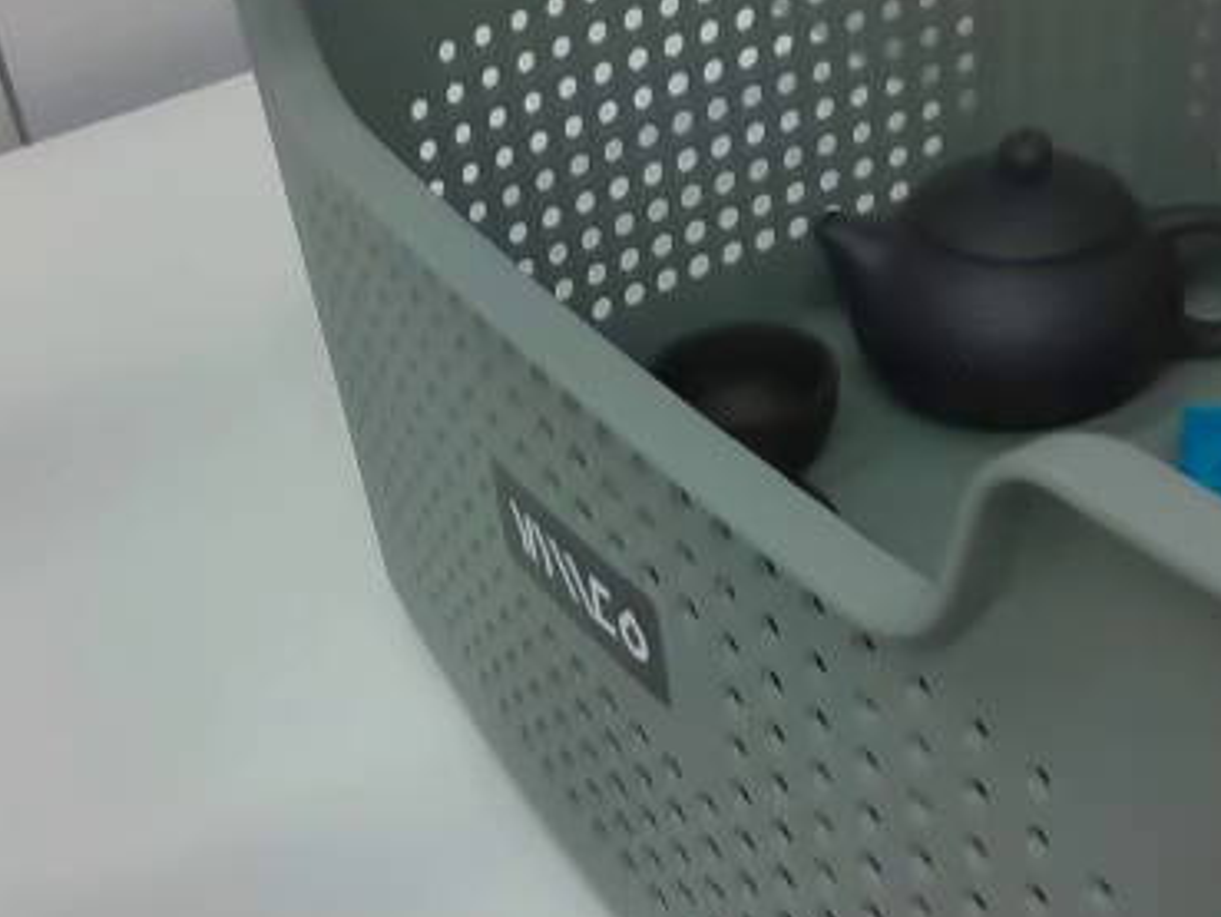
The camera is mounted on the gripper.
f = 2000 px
Estimate the dark clay teapot's real width, not how big it looks in the image.
Answer: 9.1 cm
What distance separates the dark teacup from the camera?
Answer: 51.3 cm
Identify the one closer to the camera: the dark clay teapot or the bin.
Answer: the bin
